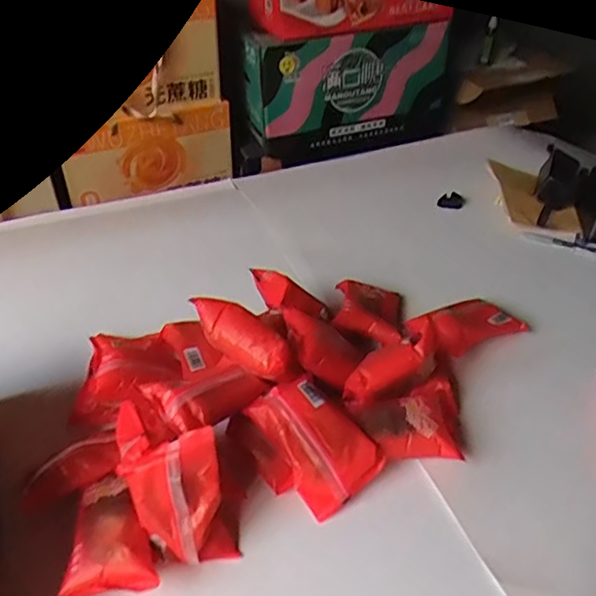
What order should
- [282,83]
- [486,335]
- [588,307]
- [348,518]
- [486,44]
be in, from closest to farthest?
[348,518] → [486,335] → [588,307] → [282,83] → [486,44]

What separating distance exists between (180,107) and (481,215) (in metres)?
0.702

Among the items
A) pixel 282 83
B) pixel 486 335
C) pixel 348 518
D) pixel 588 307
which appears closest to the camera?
pixel 348 518

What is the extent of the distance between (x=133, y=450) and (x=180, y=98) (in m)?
0.952

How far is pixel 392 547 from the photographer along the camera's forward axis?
534 mm

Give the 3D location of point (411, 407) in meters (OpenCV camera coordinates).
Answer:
(0.117, 0.113, 0.588)

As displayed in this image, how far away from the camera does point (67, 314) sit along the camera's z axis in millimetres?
985

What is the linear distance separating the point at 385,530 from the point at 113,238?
27.53 inches

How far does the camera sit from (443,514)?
1.795 ft

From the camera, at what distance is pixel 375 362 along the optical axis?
1.956ft

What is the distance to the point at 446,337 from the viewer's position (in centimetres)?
68.3

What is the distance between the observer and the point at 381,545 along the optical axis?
0.536 meters

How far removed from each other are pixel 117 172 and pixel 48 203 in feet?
0.538

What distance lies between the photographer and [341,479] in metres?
0.550

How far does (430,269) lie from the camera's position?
3.941 feet

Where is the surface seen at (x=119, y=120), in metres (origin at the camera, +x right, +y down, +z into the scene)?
(-0.382, -0.380, 1.226)

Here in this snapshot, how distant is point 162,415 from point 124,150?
0.889m

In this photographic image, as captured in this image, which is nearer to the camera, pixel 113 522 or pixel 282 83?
pixel 113 522

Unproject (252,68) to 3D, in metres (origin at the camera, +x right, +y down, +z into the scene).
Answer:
(-0.099, -0.499, 1.248)

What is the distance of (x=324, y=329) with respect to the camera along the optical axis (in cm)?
62.8

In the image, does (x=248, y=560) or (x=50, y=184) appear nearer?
(x=248, y=560)

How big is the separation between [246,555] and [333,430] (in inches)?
5.50

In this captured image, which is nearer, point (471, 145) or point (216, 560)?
point (216, 560)
